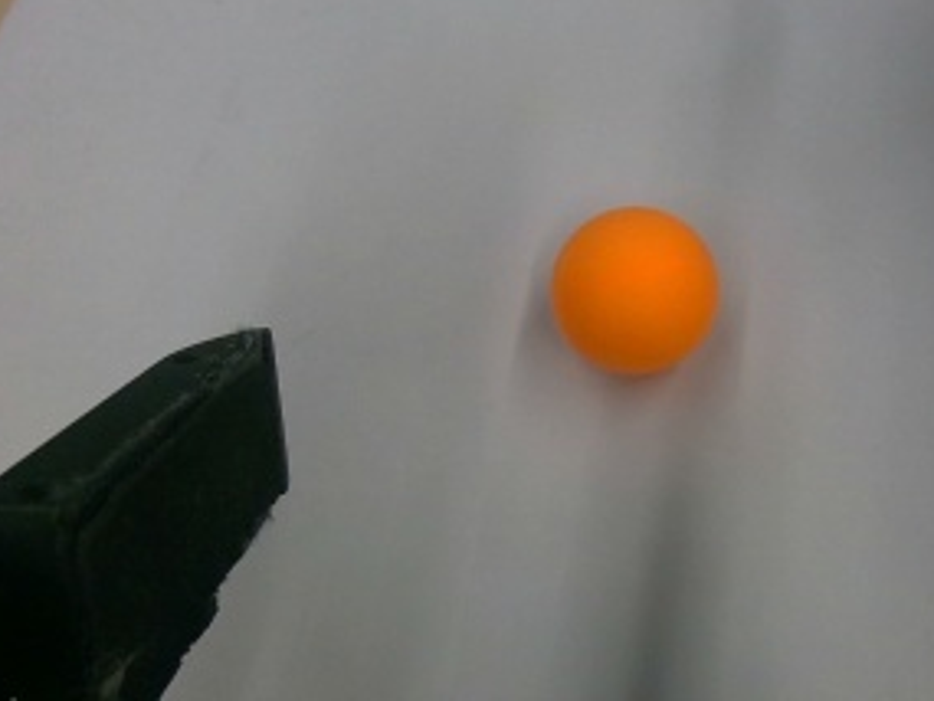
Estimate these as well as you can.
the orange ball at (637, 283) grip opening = 38 millimetres
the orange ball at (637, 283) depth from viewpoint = 155 millimetres
